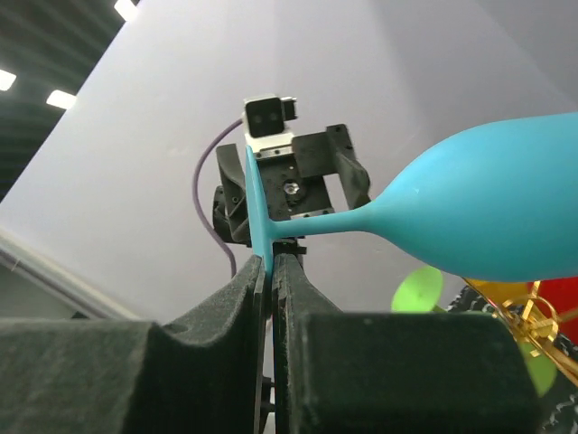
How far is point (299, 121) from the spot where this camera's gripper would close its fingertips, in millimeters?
668

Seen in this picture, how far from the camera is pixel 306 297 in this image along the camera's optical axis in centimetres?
9.3

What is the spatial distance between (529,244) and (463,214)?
2.7 cm

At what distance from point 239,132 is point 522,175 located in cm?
68.8

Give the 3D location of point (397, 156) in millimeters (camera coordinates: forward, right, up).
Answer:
(804, 245, 144)

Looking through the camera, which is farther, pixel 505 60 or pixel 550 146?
pixel 505 60

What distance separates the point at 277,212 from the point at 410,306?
178 mm

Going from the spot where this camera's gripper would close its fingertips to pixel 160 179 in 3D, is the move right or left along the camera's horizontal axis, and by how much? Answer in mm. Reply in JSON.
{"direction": "left", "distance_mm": 276}

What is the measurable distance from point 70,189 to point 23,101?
2.364 metres

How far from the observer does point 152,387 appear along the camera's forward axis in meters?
0.037

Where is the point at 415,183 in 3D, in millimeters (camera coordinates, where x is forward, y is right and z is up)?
(156, 56, 16)

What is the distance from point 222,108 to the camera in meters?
0.760

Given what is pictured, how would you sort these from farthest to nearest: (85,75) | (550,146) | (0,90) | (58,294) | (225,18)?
(85,75) > (0,90) > (58,294) > (225,18) > (550,146)

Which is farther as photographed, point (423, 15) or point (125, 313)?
point (125, 313)

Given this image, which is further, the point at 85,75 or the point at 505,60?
the point at 85,75

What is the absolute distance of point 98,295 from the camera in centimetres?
79.9

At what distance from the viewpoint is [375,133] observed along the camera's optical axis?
791 millimetres

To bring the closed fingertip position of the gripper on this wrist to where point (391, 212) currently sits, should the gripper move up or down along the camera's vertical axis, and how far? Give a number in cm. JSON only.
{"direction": "up", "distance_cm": 2.0}

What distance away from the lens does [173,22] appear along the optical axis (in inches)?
28.47

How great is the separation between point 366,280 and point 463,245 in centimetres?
72.9

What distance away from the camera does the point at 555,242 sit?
13.5 centimetres

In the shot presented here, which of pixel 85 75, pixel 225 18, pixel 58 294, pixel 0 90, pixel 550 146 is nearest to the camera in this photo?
pixel 550 146

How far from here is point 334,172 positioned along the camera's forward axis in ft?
1.239

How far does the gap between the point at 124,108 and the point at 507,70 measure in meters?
0.844

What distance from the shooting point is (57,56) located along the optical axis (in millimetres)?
2494

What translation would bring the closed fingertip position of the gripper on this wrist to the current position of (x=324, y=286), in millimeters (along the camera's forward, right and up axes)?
(700, 92, -140)

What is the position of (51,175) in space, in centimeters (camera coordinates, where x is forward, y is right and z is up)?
(76.1, -51.5, 9.6)
